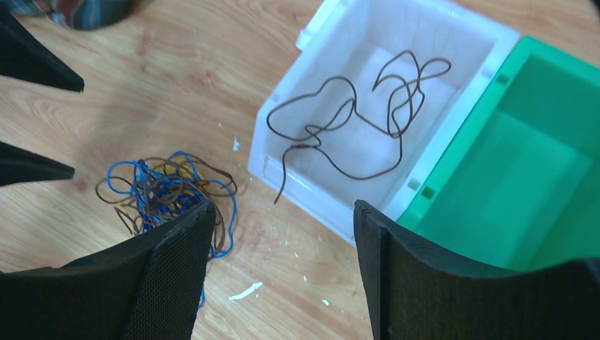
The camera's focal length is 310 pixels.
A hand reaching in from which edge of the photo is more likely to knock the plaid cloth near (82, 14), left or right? Left
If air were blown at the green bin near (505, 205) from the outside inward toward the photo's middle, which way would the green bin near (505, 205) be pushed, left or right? Left
